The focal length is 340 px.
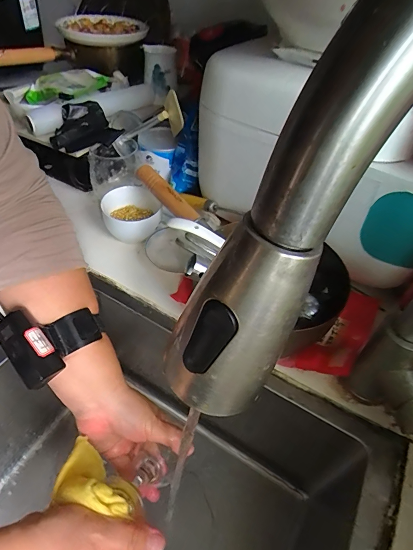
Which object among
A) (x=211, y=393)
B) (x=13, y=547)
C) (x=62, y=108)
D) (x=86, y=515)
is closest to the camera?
(x=211, y=393)

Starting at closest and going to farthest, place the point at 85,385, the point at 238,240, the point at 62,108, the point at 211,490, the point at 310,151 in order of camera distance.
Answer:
the point at 310,151 < the point at 238,240 < the point at 85,385 < the point at 211,490 < the point at 62,108

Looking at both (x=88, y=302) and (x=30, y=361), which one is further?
(x=88, y=302)

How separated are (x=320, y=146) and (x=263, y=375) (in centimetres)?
9.6

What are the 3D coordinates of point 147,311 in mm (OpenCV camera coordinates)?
(-80, 49, 459)

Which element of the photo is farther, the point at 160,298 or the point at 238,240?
the point at 160,298

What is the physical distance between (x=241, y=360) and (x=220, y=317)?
21 mm

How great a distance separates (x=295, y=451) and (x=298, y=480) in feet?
0.183

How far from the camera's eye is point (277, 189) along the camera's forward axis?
10.6cm

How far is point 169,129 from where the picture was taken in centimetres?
61.2

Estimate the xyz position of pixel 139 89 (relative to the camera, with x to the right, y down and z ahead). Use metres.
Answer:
(-0.134, -0.371, 0.681)

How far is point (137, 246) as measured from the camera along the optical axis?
1.769 feet

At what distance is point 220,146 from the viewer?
0.474m

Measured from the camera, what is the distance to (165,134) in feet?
2.024

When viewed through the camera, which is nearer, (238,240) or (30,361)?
(238,240)

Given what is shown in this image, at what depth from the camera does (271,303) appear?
0.124m

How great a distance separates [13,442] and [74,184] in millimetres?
418

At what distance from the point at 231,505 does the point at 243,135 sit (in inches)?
20.38

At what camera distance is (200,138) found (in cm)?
51.5

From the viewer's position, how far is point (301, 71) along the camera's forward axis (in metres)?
0.401

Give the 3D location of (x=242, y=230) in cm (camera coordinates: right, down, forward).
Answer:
(1.3, -1.6, 12.3)

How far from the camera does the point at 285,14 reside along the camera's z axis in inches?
14.58

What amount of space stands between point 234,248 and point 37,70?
0.923 meters
